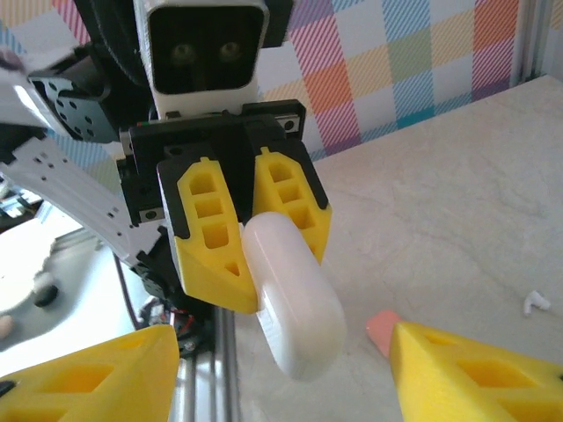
Q: The pink case at (383, 328) is the destination. Which way should the small white earbud be pushed: left or right?
A: left
Q: After the gripper moves 50cm in its pointing direction, are the fingertips short of the point level with the pink case at (383, 328)? Write 1 for yes and 0 for no.
A: 0
